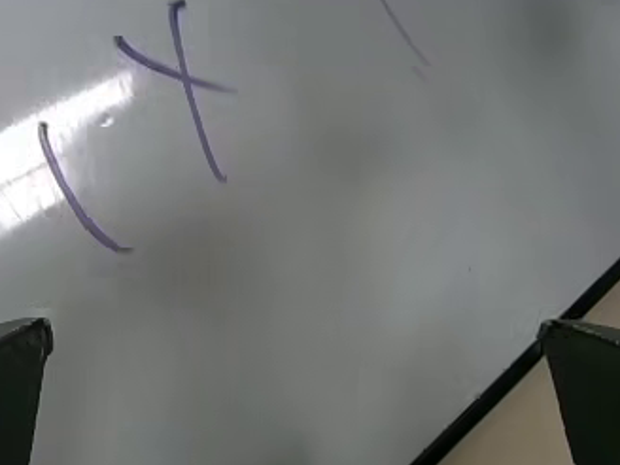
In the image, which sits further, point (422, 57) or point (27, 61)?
point (422, 57)

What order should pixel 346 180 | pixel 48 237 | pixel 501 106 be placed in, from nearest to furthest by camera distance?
pixel 48 237
pixel 346 180
pixel 501 106

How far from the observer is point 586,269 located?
20.1 cm

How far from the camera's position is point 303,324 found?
0.507ft

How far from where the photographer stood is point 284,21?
0.165 meters

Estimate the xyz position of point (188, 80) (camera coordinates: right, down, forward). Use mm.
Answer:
(-25, -30, 151)

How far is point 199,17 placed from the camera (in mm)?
154

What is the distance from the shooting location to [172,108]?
14.8 cm

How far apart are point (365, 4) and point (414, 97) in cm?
2.4

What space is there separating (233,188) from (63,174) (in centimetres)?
3.4

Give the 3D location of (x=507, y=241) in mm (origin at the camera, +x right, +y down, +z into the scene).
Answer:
(48, 2, 188)

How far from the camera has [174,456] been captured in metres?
0.136

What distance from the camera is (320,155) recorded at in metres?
0.164

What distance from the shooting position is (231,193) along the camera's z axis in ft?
0.496

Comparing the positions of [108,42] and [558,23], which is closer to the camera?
[108,42]

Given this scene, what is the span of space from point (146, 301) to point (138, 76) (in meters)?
0.044

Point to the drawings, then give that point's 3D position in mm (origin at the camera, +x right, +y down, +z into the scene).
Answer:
(184,76), at (-25, -31, 150)

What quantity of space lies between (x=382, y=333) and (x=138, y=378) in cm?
5.6
